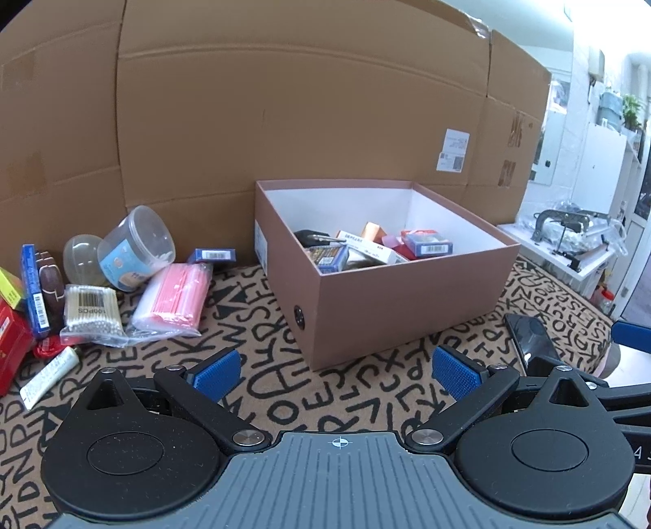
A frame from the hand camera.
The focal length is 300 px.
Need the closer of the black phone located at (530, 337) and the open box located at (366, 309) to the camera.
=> open box
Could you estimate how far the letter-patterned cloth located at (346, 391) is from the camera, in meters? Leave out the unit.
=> 0.283
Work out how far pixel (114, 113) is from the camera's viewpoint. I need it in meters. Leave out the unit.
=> 0.275
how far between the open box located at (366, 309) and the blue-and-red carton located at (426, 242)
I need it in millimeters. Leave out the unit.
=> 197
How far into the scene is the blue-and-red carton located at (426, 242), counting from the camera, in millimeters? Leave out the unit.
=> 427
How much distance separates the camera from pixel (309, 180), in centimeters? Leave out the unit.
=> 45.8
